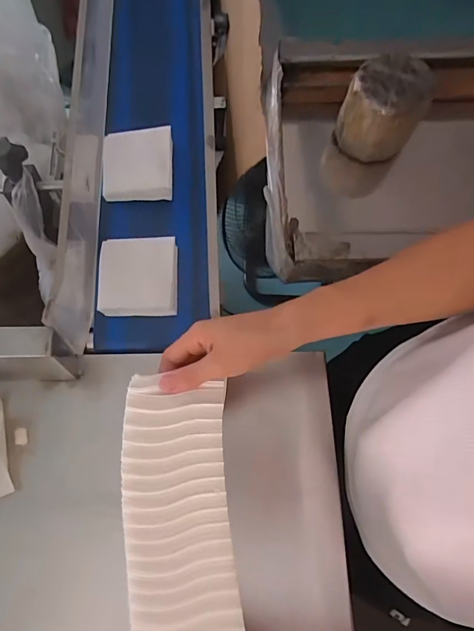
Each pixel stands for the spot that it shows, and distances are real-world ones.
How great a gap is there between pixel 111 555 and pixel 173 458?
153 mm

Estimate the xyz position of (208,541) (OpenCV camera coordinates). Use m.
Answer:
(-0.026, 0.201, 0.342)

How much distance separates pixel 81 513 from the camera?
42.3cm

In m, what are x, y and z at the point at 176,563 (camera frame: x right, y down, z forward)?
(-0.054, 0.219, 0.333)

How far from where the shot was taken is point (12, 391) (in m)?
0.458

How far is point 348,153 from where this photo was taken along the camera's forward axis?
1.867 feet

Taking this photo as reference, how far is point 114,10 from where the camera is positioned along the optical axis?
753mm

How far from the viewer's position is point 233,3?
0.689 m

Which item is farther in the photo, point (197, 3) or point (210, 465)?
point (197, 3)

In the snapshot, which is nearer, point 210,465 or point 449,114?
point 210,465

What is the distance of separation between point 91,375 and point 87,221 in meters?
0.215

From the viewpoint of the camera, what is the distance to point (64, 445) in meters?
0.444

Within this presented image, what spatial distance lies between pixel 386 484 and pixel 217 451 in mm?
147

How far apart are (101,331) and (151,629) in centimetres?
32.5

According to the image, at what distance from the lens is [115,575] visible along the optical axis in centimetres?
39.5

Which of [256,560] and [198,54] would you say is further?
[198,54]

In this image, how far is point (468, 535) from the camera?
281 mm

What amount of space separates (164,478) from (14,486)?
20.1cm

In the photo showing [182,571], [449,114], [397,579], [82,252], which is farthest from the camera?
[449,114]

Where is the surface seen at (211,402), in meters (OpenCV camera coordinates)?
(-0.028, 0.087, 0.390)

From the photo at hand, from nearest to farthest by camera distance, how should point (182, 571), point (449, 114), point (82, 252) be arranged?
point (182, 571) < point (82, 252) < point (449, 114)

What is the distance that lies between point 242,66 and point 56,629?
0.771 metres

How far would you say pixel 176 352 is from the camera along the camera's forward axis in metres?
0.410
